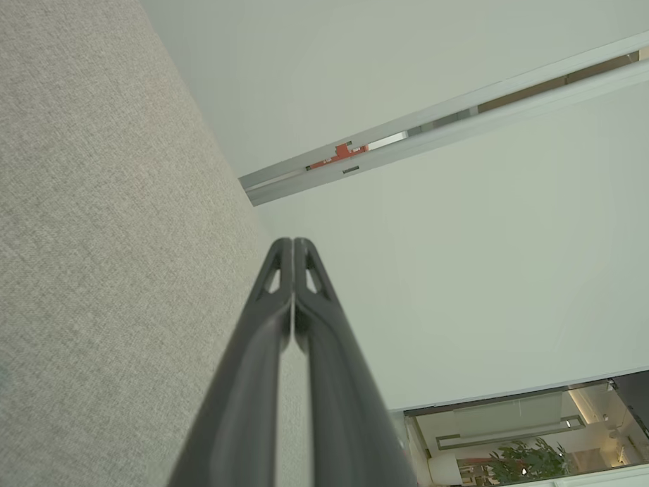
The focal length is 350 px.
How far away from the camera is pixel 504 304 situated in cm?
98.6

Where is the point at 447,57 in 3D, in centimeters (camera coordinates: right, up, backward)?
(22.1, 33.6, -62.6)

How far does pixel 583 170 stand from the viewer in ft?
2.51

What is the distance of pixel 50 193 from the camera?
0.16m

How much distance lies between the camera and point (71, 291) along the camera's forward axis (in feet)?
0.52

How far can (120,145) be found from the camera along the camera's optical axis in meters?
0.22

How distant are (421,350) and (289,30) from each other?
0.94 metres

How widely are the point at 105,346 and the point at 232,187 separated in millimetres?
255

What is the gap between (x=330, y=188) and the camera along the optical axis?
77.1 cm

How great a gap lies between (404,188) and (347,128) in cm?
18.7

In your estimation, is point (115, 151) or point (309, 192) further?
point (309, 192)

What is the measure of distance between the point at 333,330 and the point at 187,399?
0.642 feet

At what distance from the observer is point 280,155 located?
728 millimetres

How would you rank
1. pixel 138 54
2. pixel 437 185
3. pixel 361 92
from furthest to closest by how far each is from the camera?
pixel 437 185 → pixel 361 92 → pixel 138 54

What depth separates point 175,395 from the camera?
212 millimetres

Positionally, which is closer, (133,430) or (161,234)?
(133,430)

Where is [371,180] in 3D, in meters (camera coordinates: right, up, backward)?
(0.102, 0.140, -0.761)

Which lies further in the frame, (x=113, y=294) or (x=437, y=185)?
(x=437, y=185)

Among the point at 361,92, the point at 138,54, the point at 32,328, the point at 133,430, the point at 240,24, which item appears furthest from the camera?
the point at 361,92

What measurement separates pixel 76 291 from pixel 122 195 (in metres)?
0.07

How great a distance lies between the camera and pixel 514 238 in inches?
33.96

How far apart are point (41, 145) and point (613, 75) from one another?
2.908 ft

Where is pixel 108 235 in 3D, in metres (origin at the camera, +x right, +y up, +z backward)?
(-0.128, 0.005, -0.191)
